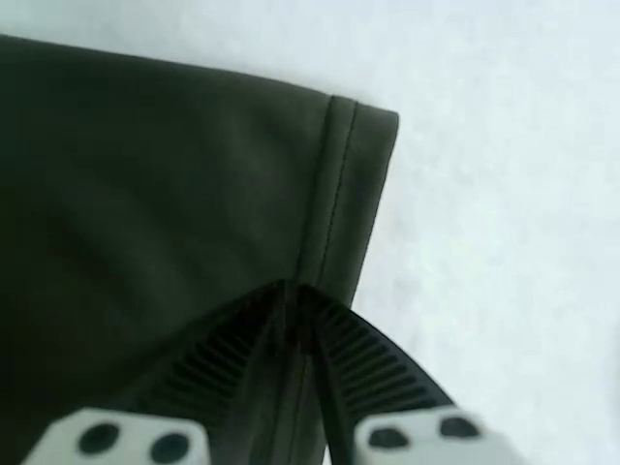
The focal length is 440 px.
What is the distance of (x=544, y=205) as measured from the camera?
0.412ft

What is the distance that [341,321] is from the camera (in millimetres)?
108

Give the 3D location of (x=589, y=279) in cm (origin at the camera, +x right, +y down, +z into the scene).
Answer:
(7.8, 1.3, 12.7)

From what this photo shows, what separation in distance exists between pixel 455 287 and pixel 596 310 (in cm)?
4.2

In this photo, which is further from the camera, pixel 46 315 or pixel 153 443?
pixel 46 315

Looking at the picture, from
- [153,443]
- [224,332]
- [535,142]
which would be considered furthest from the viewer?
[535,142]

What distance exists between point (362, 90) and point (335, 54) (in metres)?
0.012

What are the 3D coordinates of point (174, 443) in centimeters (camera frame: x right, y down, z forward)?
(-2.4, 3.4, 7.1)

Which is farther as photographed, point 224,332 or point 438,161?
point 438,161

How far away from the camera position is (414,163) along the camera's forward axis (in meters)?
0.124

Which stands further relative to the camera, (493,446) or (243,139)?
(243,139)

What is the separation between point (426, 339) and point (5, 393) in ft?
0.412

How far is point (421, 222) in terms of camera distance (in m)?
0.125

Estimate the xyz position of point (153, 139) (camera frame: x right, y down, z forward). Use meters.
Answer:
(-0.047, -0.026, 0.123)

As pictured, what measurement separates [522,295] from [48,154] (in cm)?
14.0

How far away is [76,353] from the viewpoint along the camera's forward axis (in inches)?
5.05

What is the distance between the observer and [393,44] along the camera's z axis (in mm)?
122

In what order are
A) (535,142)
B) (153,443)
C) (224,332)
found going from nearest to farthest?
(153,443), (224,332), (535,142)

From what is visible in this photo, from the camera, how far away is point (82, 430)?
0.232ft

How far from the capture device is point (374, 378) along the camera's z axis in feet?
0.292

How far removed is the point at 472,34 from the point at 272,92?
0.190 ft

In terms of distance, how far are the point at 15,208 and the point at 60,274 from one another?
0.022 meters

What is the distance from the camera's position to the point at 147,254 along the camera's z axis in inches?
4.93
